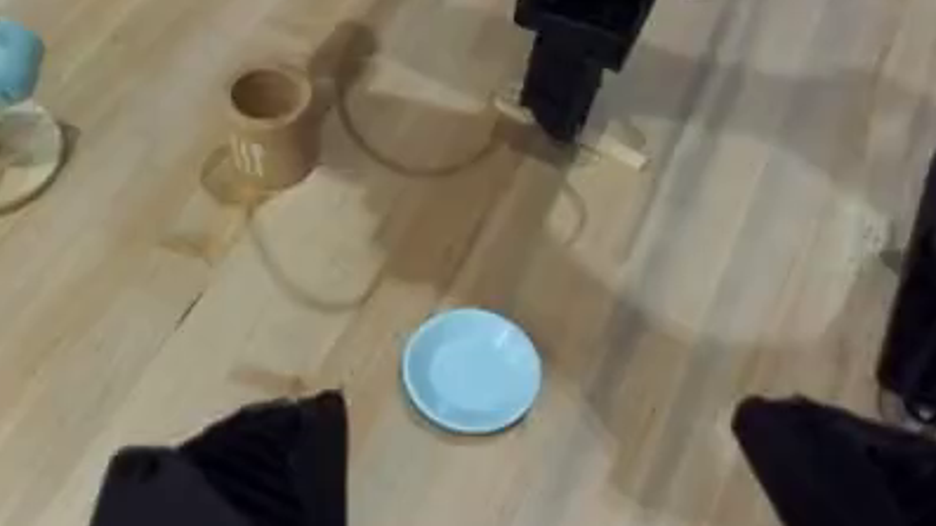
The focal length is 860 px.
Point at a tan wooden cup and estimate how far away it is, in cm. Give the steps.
Position in the image: (272, 137)
Edge pixels: (270, 66), (274, 189)
Apparent size = √((274 - 270)² + (189 - 66)²) = 123 px
True size ≈ 7.7 cm
Distance from the camera = focal length · true size / apparent size = 860 · 7.7 / 123 = 53.8 cm
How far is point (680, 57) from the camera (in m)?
0.623
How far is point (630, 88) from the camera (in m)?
0.610
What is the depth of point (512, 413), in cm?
48.0
